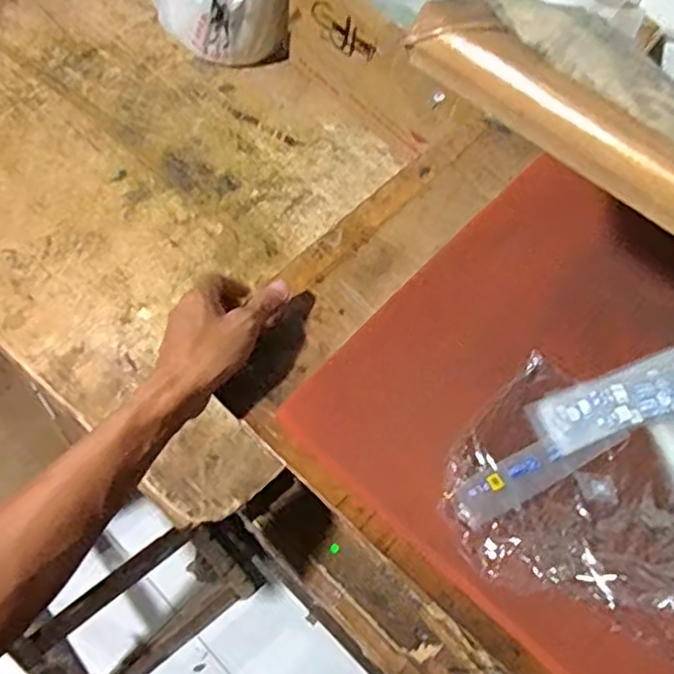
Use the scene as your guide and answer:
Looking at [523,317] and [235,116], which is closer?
[523,317]

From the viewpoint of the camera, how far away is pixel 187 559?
139.8cm

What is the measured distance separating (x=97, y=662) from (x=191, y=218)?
100.9 centimetres

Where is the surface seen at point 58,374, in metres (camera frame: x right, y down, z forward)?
(-0.286, 0.039, 0.665)

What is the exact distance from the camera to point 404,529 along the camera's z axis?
17.80 inches

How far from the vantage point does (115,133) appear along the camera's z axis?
811 mm

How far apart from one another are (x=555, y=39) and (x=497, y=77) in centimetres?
2.8

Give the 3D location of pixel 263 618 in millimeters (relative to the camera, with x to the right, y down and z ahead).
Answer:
(-155, 589, 1356)

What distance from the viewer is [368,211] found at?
0.591m

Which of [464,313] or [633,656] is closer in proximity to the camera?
[633,656]

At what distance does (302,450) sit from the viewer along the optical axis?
1.557 feet

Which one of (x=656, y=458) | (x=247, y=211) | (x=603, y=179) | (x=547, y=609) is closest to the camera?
(x=603, y=179)

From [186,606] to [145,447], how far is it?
1.057 meters

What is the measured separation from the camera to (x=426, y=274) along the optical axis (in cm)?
54.2

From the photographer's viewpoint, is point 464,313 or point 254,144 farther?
point 254,144

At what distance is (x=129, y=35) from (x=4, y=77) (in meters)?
0.172

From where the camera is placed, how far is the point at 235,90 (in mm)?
874

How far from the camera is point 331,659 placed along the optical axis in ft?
4.333

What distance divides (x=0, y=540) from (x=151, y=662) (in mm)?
1060

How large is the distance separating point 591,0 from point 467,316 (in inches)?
19.65

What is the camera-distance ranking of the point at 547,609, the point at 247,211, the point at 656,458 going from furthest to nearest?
the point at 247,211 > the point at 656,458 > the point at 547,609

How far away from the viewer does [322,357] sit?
1.670 feet

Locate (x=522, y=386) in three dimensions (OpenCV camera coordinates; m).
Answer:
(0.140, 0.037, 0.490)
